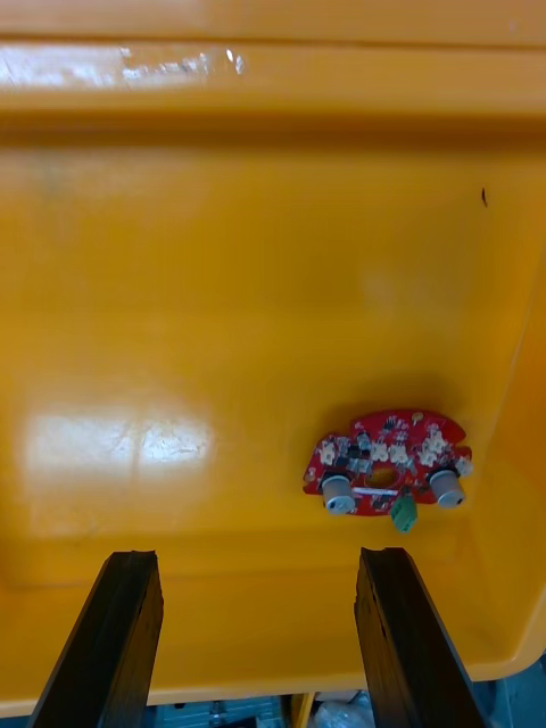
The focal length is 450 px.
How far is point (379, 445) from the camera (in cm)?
23.8
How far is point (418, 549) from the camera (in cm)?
29.9
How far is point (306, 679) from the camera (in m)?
0.25
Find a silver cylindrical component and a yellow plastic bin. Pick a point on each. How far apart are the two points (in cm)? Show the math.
Silver cylindrical component: at (446, 489), depth ≈ 25.0 cm
Yellow plastic bin: at (187, 264), depth ≈ 20.0 cm
Offset in the image plane ≈ 18.0 cm
Depth offset = 25.0 - 20.0 = 5.0 cm
Straight-line distance = √(offset in the image plane² + depth offset²) = √(18.0² + 5.0²) = 18.7 cm
